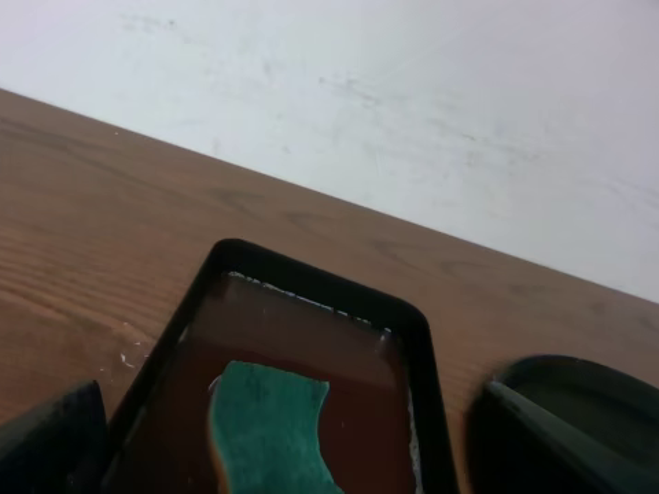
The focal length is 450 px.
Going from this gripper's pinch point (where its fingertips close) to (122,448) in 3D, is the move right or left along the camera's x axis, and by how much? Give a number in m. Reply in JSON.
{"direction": "left", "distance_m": 0.098}

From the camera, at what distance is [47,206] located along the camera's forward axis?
37.1 cm

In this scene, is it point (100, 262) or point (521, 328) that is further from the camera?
point (521, 328)

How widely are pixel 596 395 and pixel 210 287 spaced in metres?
0.38

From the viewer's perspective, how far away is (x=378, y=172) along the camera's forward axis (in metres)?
0.61

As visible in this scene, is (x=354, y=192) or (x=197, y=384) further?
(x=354, y=192)

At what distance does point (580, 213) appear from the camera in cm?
66.9

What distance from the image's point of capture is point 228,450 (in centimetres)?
22.9

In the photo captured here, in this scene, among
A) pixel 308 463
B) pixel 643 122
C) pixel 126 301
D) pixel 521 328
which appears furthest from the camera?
pixel 643 122

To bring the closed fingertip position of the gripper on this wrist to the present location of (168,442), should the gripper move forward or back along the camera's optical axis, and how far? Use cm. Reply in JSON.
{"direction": "forward", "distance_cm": 14.0}

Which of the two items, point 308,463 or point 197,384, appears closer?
point 308,463

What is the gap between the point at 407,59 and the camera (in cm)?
53.4

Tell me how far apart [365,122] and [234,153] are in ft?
0.57

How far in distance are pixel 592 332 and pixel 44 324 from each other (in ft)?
1.96

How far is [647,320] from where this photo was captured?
2.241 ft

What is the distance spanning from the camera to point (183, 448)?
0.24 metres

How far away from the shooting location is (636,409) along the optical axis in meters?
0.45

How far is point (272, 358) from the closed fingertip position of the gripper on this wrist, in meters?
0.23

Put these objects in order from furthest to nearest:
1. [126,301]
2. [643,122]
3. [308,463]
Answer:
[643,122] > [126,301] > [308,463]

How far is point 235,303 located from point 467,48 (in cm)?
40.8

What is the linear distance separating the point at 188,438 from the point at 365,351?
0.17 metres

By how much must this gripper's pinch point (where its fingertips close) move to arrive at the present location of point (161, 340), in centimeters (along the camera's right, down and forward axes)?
(-8.9, 2.1, 15.9)

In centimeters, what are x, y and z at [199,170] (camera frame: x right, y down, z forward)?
(-15.9, -9.3, 53.3)

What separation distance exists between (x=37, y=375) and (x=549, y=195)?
64.0 cm

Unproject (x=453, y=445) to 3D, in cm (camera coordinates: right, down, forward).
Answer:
(8.9, 14.4, 33.1)

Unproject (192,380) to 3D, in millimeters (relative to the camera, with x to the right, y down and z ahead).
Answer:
(-87, 85, 275)

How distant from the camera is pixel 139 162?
494mm
